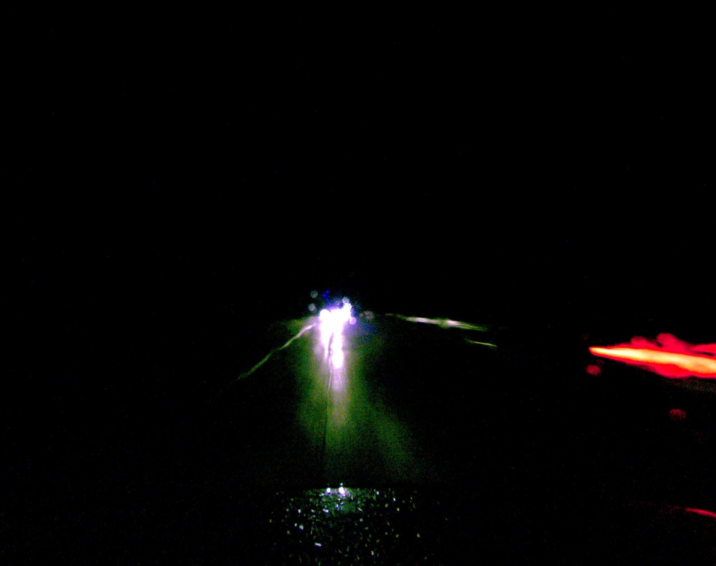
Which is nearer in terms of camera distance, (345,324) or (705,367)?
(705,367)

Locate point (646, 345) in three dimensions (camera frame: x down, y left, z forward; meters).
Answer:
(0.64, -2.96, 3.85)

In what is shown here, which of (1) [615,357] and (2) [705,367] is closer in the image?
(2) [705,367]

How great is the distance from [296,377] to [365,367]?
2.02 metres

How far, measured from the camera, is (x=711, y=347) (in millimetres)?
3252

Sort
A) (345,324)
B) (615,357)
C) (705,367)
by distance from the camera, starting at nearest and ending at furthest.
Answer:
(705,367)
(615,357)
(345,324)

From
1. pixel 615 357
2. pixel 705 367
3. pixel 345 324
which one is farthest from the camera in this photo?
pixel 345 324

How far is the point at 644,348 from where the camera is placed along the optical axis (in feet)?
12.2

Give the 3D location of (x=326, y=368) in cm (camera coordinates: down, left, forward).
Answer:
(227, 95, 916)

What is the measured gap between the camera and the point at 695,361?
10.7 ft

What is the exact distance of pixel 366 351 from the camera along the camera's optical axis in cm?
1247

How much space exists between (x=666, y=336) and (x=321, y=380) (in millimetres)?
5860

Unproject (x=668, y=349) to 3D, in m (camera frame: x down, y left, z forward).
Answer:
(0.64, -2.98, 3.60)

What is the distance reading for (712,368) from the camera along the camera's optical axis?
308 cm

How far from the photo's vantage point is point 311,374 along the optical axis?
8.50m

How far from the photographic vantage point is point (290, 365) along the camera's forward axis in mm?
9949

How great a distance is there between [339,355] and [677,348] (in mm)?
9394

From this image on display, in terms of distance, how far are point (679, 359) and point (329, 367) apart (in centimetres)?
724

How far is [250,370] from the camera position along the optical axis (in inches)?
339

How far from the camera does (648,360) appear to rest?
3.70 meters

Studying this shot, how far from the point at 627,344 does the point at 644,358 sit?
0.34m

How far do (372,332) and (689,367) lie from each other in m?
18.4
